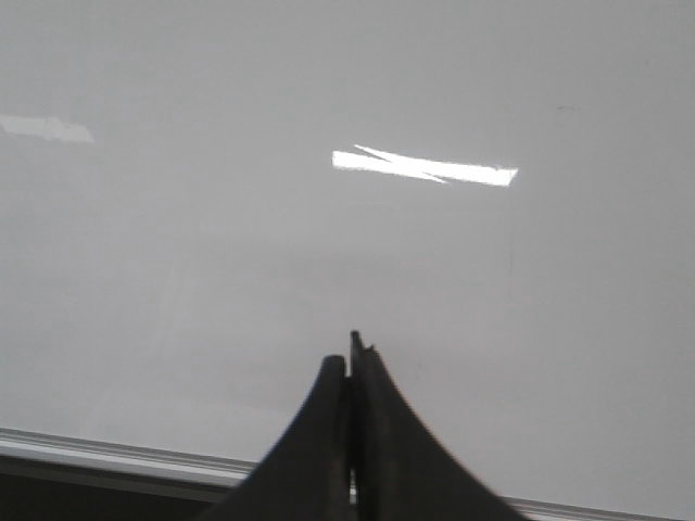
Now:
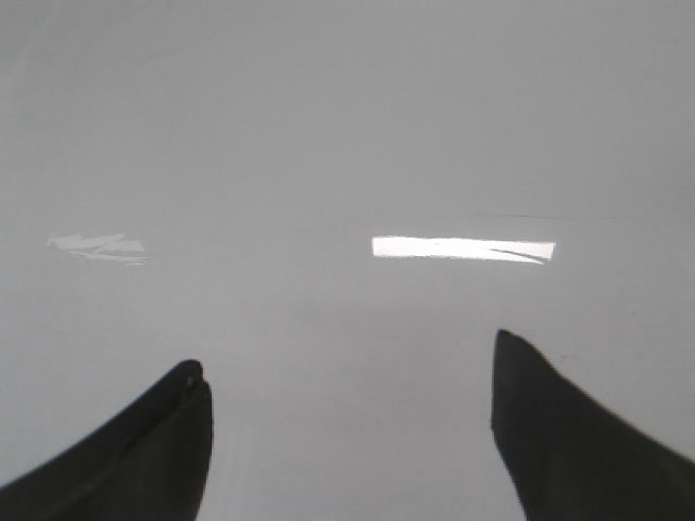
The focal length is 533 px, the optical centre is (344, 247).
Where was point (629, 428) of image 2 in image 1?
on the gripper
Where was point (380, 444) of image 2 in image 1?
[336, 199]
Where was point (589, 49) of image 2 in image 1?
out of view
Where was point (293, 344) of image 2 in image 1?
[241, 75]
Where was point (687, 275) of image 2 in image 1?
out of view
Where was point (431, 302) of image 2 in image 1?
[414, 32]
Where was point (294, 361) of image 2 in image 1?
[241, 96]
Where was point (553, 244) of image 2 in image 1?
out of view
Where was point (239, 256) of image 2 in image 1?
out of view
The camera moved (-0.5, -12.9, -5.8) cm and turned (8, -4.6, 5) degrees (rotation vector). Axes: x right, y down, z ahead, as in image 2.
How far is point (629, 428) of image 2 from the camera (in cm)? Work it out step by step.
In image 1: it moves with the camera, so can't triangulate
Estimated depth: about 8.1 cm
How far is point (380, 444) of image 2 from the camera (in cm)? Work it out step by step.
In image 1: (336, 199)
Lens distortion: small
Corrected for the turn = (336, 199) rotated by (-8, 4.6, -5) degrees = (378, 273)
Parallax in y = 273 - 444 = -171 px
Pixels from centre = 273 - 247 = 26 px
Depth = (focal length * move down - pixels from centre * move ahead) / parallax = (533 * (-12.9) - 26 * (-5.8)) / (-171) = (-6875.7 - (-150.8)) / (-171) = -6724.9 / (-171) = 39.3 cm
